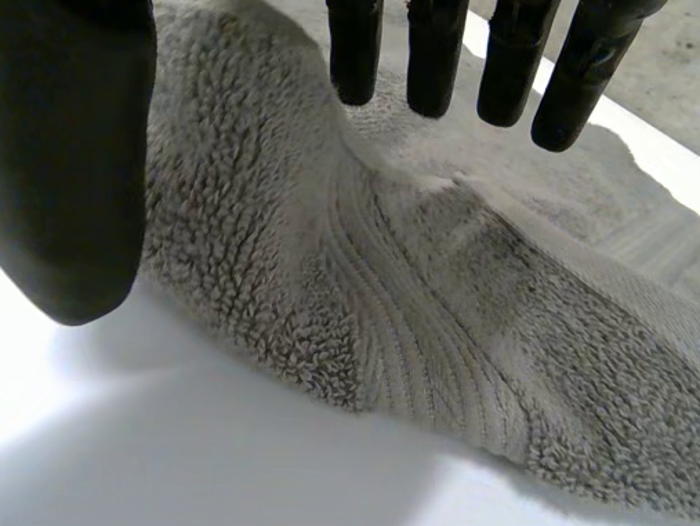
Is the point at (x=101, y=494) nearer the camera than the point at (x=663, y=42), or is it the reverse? the point at (x=101, y=494)
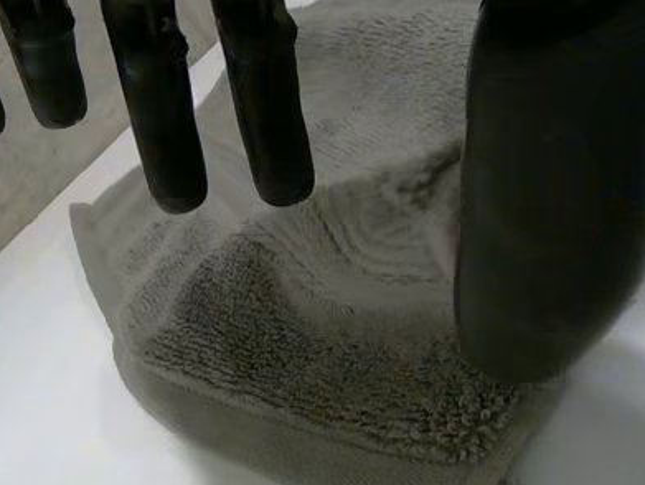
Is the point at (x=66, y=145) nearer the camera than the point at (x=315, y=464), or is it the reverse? the point at (x=315, y=464)
